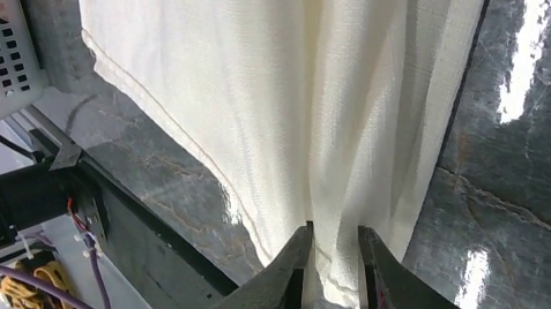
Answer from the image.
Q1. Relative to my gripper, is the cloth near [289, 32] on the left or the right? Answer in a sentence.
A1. Horizontally, the cloth is offset from the gripper to the left.

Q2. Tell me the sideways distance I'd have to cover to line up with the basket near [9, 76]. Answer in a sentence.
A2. The left/right displacement of the basket relative to the tool tip is 291 mm left.

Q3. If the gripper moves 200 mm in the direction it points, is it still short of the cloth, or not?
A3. No

